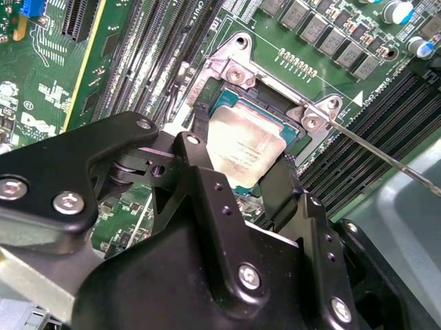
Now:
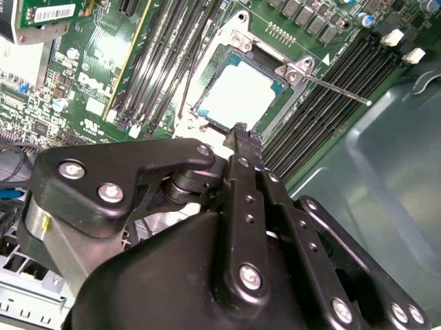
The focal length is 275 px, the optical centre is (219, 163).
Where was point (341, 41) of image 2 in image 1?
[381, 75]
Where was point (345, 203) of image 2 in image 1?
hidden
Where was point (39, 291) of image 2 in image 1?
out of view
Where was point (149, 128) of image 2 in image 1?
hidden
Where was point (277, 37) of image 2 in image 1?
[291, 69]
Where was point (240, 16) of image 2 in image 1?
[239, 40]
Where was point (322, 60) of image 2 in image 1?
[353, 100]
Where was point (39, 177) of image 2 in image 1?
out of view
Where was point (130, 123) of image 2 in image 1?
hidden
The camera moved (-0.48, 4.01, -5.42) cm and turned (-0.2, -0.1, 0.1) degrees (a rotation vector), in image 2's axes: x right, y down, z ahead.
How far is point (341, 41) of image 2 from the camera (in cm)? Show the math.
In image 1: (381, 75)
Lens distortion: small
Without the rotation = (381, 75) rotated by (0.2, 0.1, -0.1) degrees = (382, 74)
Shift in x = 382 - 341 = 41 px
Pixels from centre = 382 - 219 = 163 px
Depth = (focal length * move right - pixels from centre * move ahead) / shift = (275 * (-0.48) - 163 * (-5.42)) / 41 = (-132 - (-883.46)) / 41 = 751.46 / 41 = 18.3 cm
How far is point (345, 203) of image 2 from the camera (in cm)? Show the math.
In image 1: hidden, so can't triangulate
Depth by eye ≈ 19.1 cm
